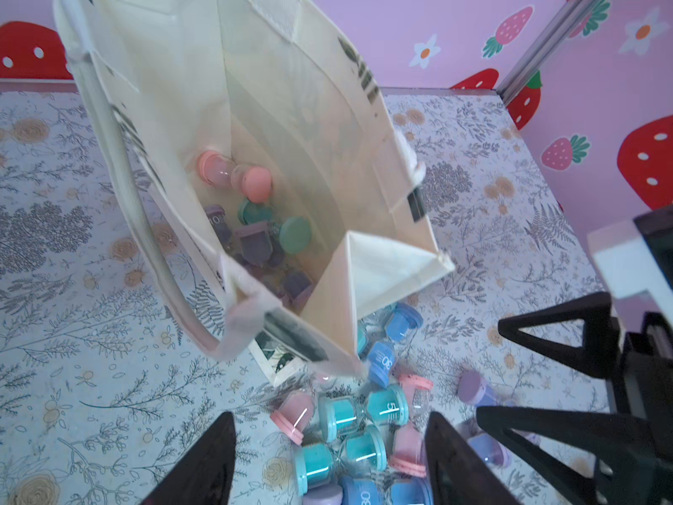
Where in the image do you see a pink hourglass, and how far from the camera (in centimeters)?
(221,171), 38.3 centimeters

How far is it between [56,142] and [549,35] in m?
0.89

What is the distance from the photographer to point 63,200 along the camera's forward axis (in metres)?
0.35

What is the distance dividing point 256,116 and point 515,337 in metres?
0.32

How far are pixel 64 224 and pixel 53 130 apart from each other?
13.7cm

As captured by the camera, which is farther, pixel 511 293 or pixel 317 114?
pixel 511 293

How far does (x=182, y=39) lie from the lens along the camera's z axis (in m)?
0.22

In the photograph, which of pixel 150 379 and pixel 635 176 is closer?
pixel 150 379

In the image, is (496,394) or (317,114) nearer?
(317,114)

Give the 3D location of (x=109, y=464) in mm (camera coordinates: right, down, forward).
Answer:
(-226, 197, 272)

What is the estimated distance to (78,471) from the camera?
0.869 feet

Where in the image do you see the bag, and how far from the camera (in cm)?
(290, 110), 26.2 cm

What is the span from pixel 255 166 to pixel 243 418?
0.906ft

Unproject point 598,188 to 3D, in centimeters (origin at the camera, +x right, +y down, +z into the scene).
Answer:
(52.1, -11.8, 57.0)

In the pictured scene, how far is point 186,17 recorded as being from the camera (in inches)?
8.08

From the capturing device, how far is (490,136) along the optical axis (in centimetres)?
60.9

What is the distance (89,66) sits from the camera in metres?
0.15

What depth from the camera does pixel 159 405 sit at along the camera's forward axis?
29.9cm

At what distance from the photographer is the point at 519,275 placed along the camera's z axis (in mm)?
490
